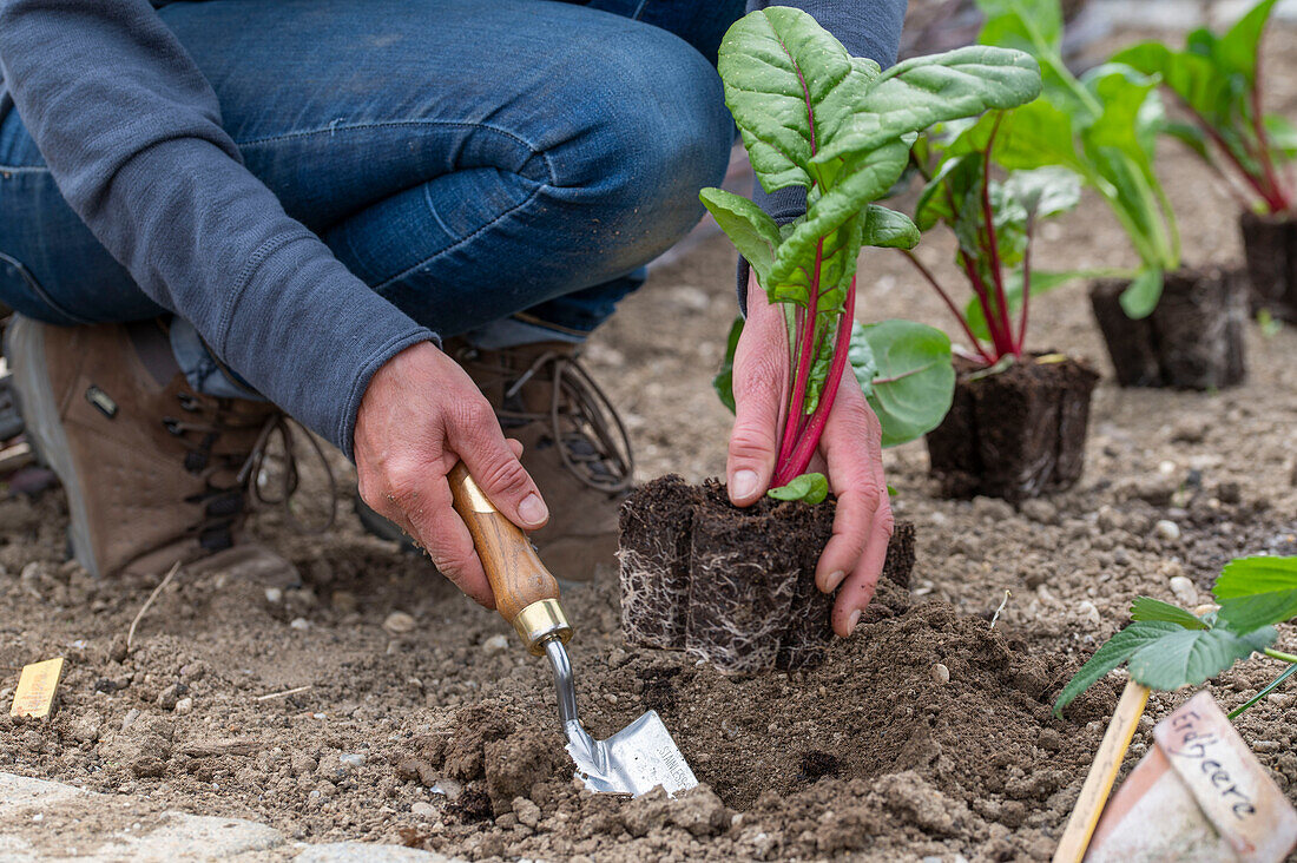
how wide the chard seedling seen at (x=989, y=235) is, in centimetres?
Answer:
around 16.7 cm
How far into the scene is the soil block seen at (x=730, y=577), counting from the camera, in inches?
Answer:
around 31.8 in
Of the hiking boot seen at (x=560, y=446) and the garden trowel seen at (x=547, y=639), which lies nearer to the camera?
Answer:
the garden trowel
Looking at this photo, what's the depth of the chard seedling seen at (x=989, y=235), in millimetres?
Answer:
around 1099 mm
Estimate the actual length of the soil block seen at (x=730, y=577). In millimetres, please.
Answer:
around 151 mm
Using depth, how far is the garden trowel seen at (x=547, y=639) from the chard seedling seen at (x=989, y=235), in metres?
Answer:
around 0.480 m
